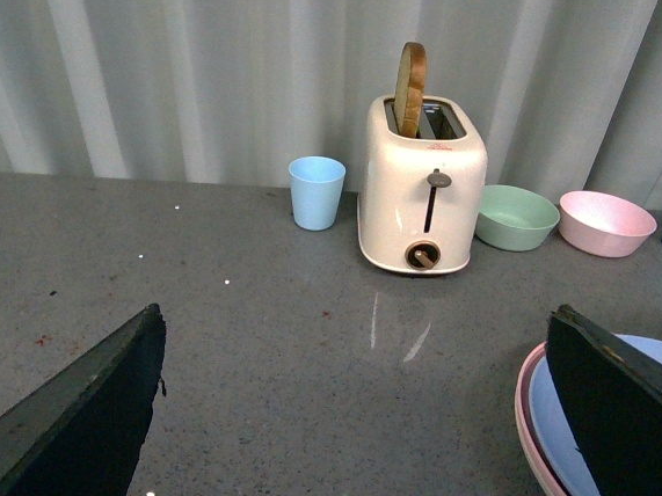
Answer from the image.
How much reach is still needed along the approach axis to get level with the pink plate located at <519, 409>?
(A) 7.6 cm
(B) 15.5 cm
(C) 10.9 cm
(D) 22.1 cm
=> B
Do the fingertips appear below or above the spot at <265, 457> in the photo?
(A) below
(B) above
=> B
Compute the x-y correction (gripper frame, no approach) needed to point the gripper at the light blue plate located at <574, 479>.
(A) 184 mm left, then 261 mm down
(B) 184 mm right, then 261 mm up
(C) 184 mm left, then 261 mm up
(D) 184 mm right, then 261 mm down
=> D
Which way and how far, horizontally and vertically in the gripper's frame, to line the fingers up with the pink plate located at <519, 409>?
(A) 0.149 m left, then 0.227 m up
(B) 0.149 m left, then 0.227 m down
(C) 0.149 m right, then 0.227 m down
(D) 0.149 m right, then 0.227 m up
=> C
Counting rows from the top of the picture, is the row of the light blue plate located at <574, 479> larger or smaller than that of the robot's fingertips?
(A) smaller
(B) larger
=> B
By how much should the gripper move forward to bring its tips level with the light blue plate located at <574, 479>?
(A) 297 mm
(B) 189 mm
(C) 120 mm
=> C
